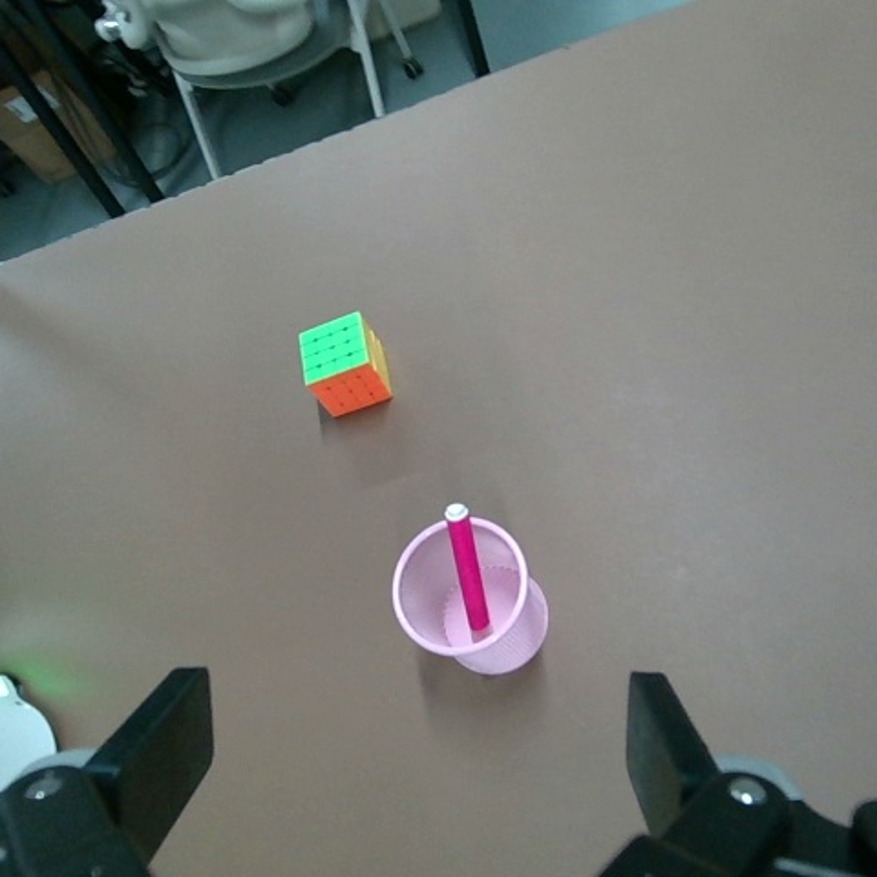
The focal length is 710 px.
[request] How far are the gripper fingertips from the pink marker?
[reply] 11.7 inches
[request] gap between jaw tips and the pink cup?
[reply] 13.6 inches
